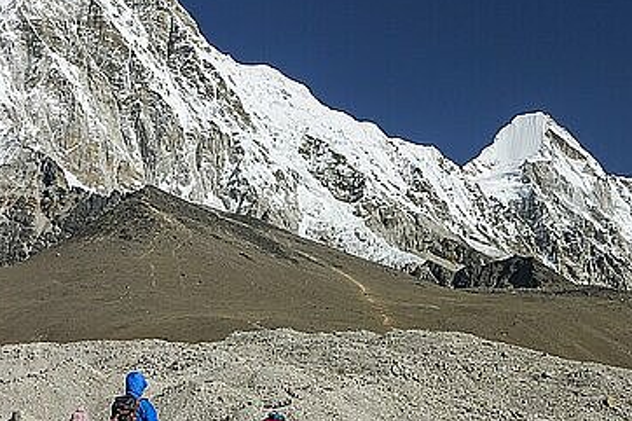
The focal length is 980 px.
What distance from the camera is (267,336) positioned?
51.7m

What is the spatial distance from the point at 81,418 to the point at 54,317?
6946 centimetres

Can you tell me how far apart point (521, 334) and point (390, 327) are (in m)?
10.2

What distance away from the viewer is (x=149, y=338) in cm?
6186

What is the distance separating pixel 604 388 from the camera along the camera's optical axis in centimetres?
3631

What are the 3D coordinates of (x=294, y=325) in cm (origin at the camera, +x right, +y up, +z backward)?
(-151, -801, -6793)

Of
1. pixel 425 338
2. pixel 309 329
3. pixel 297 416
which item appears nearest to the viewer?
pixel 297 416

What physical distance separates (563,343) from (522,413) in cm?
4335

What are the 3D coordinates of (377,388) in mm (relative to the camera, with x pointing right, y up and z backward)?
(2332, -6710, -36718)

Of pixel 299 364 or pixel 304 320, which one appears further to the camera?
pixel 304 320

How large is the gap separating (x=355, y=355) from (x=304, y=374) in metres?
5.32

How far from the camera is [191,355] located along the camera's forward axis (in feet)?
144

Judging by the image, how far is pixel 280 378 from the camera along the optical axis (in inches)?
1446

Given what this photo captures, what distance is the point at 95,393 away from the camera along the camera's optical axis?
1408 inches

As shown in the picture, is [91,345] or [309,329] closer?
[91,345]

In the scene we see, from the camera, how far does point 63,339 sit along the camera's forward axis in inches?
2705

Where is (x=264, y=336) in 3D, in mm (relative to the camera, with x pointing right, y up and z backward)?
(-2723, -6679, -52000)

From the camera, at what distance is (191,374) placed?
1520 inches

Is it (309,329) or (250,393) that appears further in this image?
(309,329)

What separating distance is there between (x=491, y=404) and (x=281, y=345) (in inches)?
582

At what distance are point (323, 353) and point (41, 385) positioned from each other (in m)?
12.9

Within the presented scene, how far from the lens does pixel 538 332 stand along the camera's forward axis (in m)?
76.9

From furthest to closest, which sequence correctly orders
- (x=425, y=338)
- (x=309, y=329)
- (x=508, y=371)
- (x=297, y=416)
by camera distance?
(x=309, y=329) > (x=425, y=338) > (x=508, y=371) > (x=297, y=416)
